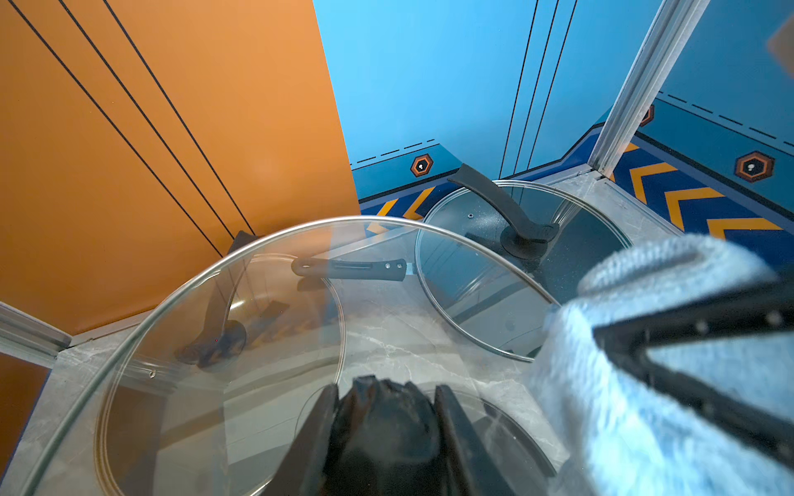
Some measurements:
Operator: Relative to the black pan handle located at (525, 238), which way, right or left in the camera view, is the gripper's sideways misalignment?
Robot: left
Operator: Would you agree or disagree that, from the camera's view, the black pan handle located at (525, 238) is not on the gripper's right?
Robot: disagree
